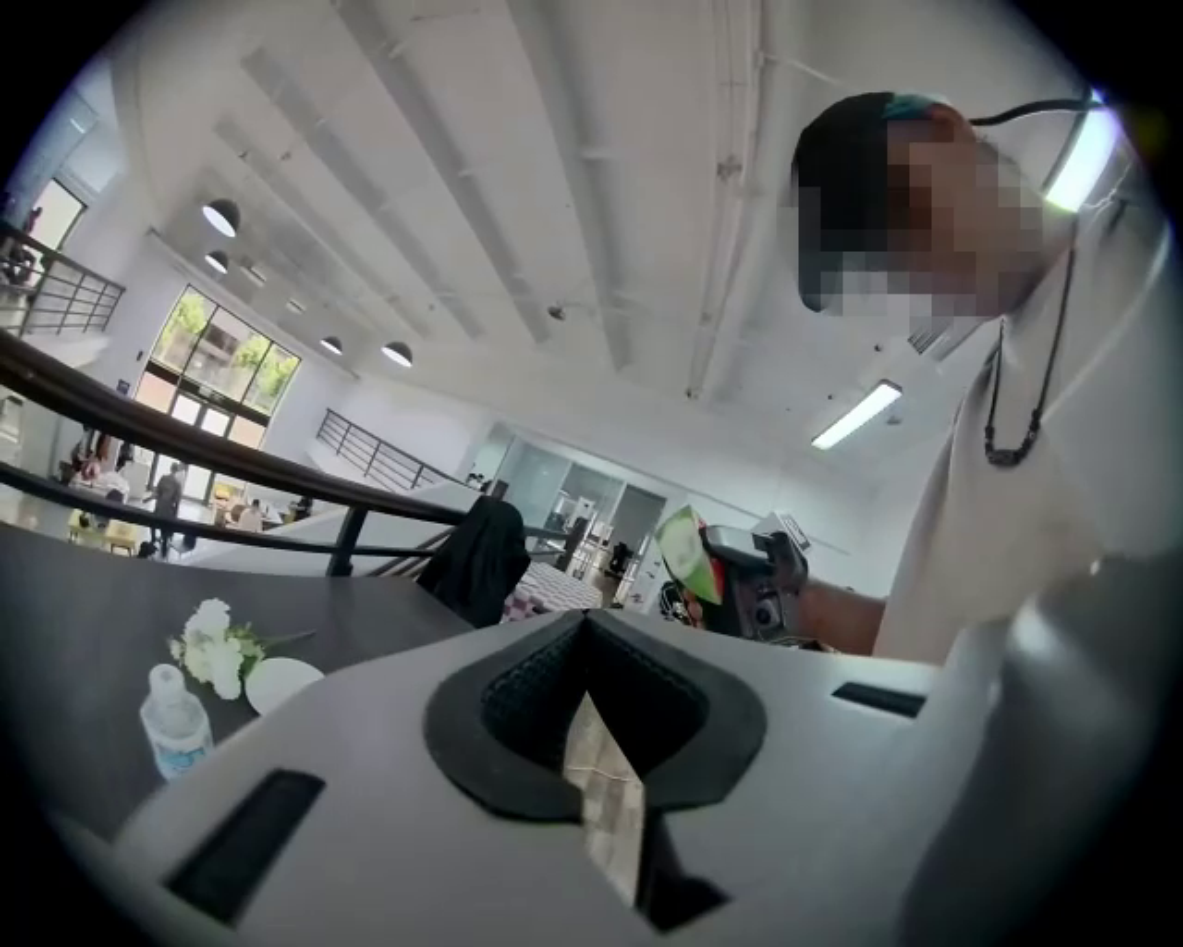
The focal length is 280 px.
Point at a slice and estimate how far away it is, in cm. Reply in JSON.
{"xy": [681, 552], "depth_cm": 23.9}
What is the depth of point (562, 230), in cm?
213.8
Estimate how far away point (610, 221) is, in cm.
189.3
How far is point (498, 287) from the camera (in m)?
3.193
